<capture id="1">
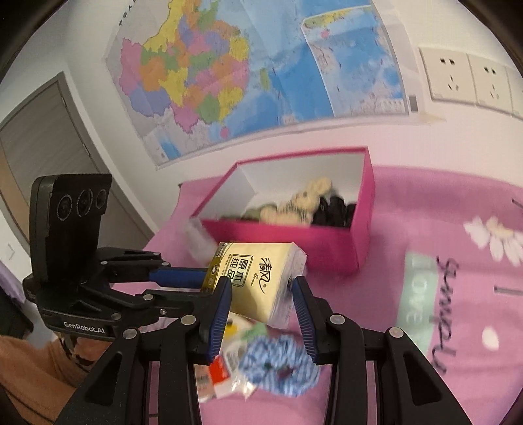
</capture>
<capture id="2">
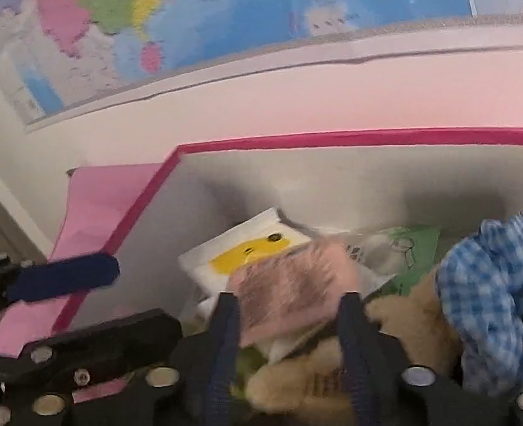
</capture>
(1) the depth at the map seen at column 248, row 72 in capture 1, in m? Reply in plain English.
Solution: The range from the camera to the map seen at column 248, row 72 in capture 1 is 0.324 meters.
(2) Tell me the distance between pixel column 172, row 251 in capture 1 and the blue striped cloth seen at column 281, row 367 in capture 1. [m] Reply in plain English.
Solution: The actual distance between pixel column 172, row 251 in capture 1 and the blue striped cloth seen at column 281, row 367 in capture 1 is close to 0.399 meters.
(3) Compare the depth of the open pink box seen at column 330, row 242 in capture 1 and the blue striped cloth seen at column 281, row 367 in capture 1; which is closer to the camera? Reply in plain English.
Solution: Comparing the open pink box seen at column 330, row 242 in capture 1 and the blue striped cloth seen at column 281, row 367 in capture 1, the smaller distance from the camera belongs to the blue striped cloth.
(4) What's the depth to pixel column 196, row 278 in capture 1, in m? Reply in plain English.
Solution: Seen from the camera, pixel column 196, row 278 in capture 1 lies at a depth of 0.154 meters.
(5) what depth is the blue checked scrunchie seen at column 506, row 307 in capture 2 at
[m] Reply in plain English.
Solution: The z-distance from the camera to the blue checked scrunchie seen at column 506, row 307 in capture 2 is 0.109 meters.
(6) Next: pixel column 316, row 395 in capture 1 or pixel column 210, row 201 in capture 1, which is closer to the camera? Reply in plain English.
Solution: Of pixel column 316, row 395 in capture 1 and pixel column 210, row 201 in capture 1, the lower depth value goes to pixel column 316, row 395 in capture 1.
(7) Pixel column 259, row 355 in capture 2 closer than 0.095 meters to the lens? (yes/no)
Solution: no
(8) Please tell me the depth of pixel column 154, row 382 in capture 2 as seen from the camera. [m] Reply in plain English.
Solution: The range from the camera to pixel column 154, row 382 in capture 2 is 0.076 meters.
